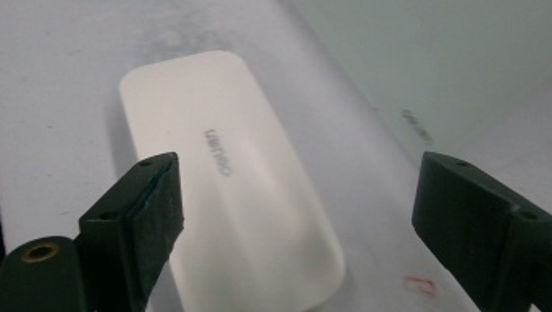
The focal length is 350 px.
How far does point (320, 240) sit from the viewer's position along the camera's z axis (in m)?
0.15

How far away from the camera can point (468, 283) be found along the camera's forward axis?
77mm

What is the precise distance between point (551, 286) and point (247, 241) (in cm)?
10.1

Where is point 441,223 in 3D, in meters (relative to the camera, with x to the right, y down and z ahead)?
(0.041, 0.017, 0.086)

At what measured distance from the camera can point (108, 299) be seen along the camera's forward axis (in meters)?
0.07

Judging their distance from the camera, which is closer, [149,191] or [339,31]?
[149,191]

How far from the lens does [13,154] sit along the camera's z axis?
6.40 inches

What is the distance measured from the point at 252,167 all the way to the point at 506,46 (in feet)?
0.39

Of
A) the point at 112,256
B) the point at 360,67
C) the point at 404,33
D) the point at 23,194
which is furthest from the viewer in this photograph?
the point at 360,67

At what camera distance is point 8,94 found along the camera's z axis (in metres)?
0.18

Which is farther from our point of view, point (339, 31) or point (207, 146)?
point (339, 31)

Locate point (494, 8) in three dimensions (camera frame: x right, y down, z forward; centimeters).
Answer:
(9.2, -6.2, 14.9)

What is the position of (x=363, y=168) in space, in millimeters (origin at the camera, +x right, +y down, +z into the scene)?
(46, 7, 183)

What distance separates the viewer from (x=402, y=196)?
17.7 centimetres

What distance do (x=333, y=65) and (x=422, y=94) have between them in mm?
59

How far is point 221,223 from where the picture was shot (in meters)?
0.14

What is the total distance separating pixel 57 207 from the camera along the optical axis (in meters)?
0.15

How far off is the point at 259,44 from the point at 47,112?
123 mm

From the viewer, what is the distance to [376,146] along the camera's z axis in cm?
19.1

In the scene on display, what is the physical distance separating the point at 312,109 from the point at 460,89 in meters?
0.07

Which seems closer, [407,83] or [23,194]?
[23,194]

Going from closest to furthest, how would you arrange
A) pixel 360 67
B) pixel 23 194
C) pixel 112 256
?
pixel 112 256 → pixel 23 194 → pixel 360 67

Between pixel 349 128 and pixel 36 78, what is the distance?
0.17 metres
